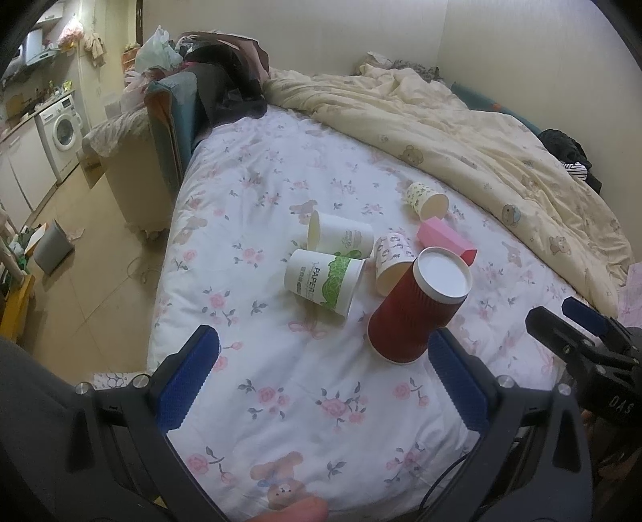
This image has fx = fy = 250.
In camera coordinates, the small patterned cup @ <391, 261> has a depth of 29.5cm.
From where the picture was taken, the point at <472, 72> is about 102.3cm away.
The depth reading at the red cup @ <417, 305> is 20.4cm.
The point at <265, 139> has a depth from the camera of 58.1cm.
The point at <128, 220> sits 79.0cm from the camera.
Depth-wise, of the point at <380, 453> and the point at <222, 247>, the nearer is the point at <380, 453>.
